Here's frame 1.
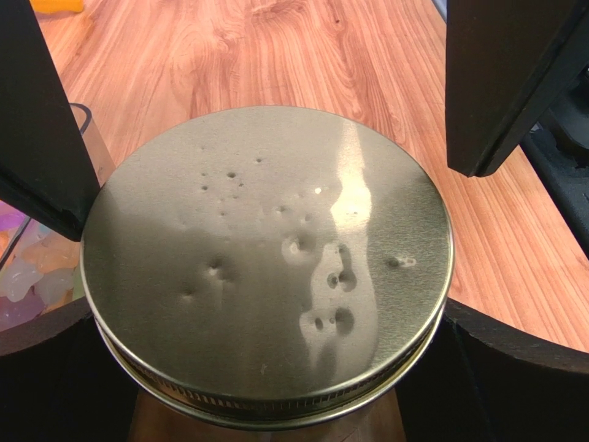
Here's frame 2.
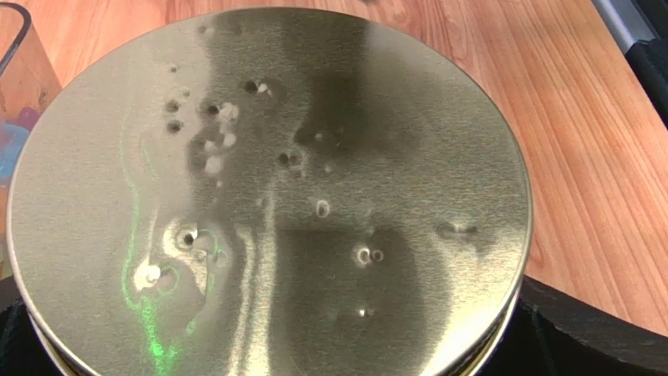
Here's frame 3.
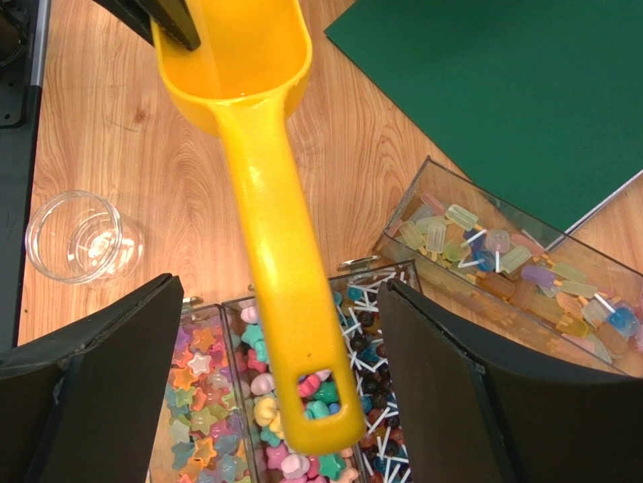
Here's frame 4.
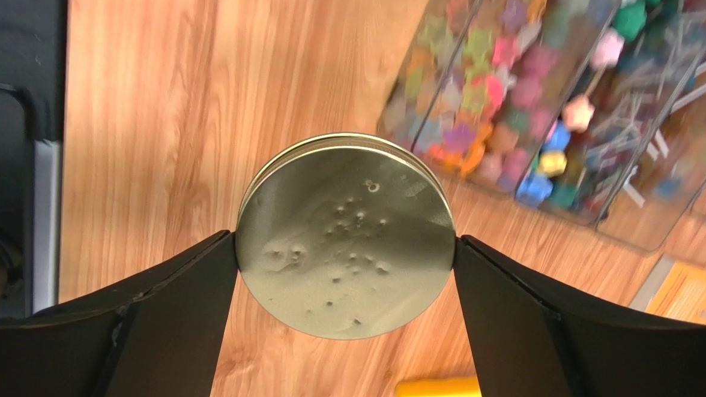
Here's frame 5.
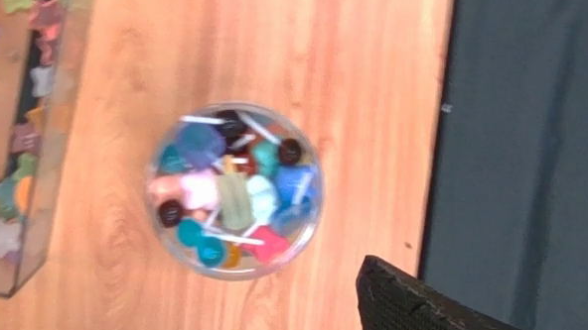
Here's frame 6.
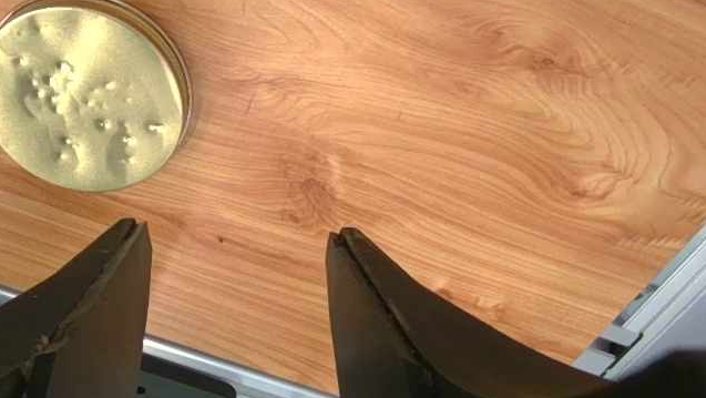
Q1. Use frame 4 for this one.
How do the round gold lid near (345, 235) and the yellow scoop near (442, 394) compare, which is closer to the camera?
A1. The round gold lid.

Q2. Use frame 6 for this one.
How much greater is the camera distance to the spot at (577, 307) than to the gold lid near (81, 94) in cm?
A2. ~9.2 cm.

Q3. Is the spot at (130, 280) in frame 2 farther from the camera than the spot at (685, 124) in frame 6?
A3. No.

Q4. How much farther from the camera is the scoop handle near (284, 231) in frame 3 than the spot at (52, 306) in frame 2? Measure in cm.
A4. 5.9 cm.

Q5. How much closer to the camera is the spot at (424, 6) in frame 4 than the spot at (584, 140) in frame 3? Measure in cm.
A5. 18.0 cm.

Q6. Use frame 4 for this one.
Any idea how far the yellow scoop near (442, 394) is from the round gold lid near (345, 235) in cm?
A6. ~28.1 cm.

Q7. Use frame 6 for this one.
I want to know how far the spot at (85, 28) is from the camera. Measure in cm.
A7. ~24.8 cm.

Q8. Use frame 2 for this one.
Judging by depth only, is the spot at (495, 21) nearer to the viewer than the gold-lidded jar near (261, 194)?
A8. No.

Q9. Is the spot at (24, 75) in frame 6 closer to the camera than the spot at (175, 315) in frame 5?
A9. Yes.

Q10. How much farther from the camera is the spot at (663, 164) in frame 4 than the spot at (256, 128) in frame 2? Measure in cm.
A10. 23.3 cm.

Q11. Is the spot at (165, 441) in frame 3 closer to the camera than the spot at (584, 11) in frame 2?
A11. No.

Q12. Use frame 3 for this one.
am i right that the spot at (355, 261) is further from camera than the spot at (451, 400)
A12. Yes.

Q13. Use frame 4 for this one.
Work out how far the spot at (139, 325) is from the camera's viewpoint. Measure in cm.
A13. ~7.9 cm.

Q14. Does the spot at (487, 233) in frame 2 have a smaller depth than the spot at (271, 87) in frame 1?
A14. Yes.

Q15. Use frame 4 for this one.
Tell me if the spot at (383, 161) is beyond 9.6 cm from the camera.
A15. Yes.

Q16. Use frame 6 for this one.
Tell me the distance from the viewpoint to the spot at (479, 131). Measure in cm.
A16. ~29.7 cm.

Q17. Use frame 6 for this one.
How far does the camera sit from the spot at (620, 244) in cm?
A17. ~33.4 cm.

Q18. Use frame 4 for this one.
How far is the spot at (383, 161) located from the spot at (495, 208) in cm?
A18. ~21.7 cm.

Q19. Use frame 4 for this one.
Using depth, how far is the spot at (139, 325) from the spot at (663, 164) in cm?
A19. ~39.4 cm.

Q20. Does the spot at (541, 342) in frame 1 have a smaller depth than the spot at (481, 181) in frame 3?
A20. Yes.

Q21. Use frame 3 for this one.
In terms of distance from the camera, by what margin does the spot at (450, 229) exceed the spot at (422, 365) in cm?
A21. ~30.2 cm.

